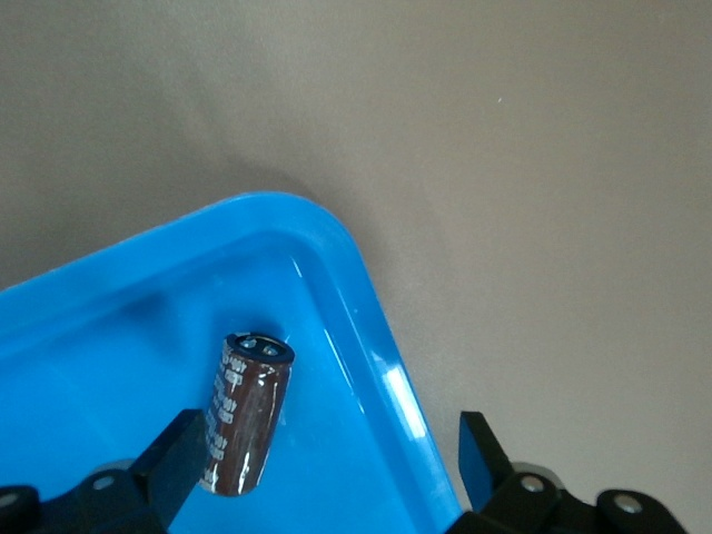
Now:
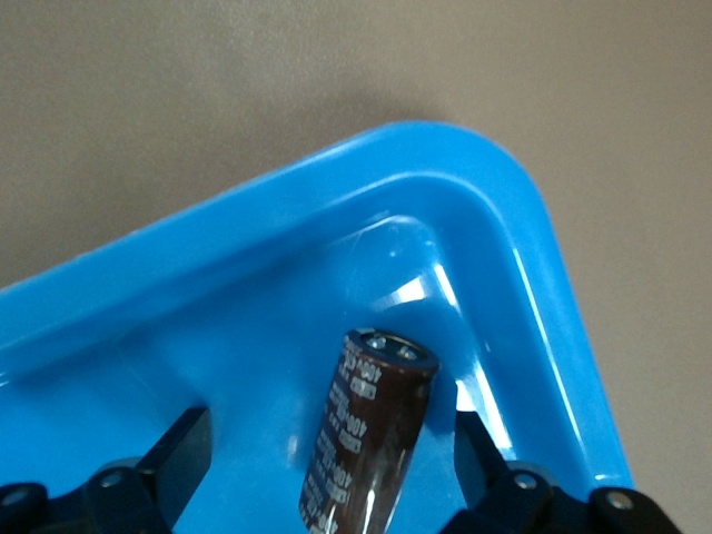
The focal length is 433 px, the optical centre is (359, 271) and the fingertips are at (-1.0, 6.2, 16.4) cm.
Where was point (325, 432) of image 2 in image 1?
[210, 410]
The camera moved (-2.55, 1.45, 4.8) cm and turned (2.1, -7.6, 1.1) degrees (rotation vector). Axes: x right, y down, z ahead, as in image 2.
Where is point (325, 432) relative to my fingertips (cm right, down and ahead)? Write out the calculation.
Same point in image 1: (210, 410)
Lens distortion: small
Corrected for the turn = (210, 410) rotated by (-2.1, 7.6, -1.1) degrees = (273, 425)
Shift in x = 273 − 325 = -52 px
Pixels from centre = 273 − 359 = -86 px
Depth = (focal length × move right − pixels from centre × move ahead) ÷ shift = (433 × (-2.55) − (-86) × 4.8) ÷ (-52) = (-1104.15 − (-412.8)) ÷ (-52) = -691.35 ÷ (-52) = 13.3 cm
Right of the camera = (x − centre x) × depth ÷ focal length = (325 − 359) × 13.3 ÷ 433 = -1.0 cm
Down from the camera = (y − centre y) × depth ÷ focal length = (432 − 271) × 13.3 ÷ 433 = 4.9 cm
Offset = (right, down, depth) − fingertips = (-1.0, 4.9, 13.3) − (-1.0, 6.2, 16.4) = (0.0, -1.3, -3.1) cm
Between the fingers? maybe
